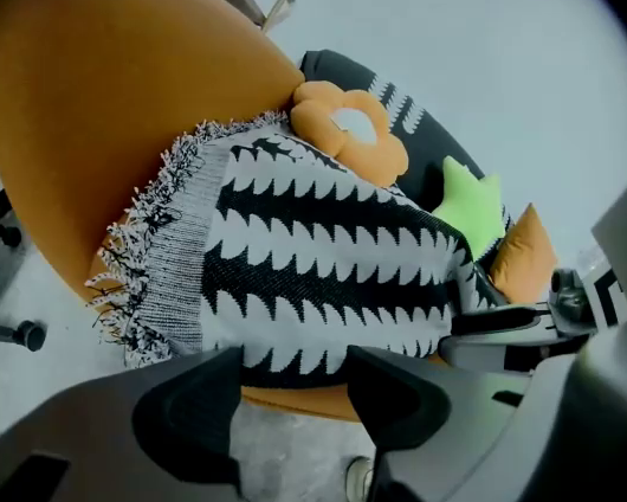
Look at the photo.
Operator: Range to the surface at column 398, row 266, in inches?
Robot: The surface at column 398, row 266 has a depth from the camera of 4.8 in.
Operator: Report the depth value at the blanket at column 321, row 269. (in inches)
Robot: The blanket at column 321, row 269 has a depth from the camera of 4.5 in.
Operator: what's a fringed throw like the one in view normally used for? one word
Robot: warmth
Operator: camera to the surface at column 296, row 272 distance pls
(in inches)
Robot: By my estimate, the surface at column 296, row 272 is 4.2 in from the camera.
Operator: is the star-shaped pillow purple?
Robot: No, it's bright green.
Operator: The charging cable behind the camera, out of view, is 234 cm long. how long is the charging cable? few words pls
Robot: 234 cm long
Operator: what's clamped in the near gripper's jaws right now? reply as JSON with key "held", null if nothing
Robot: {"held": null}
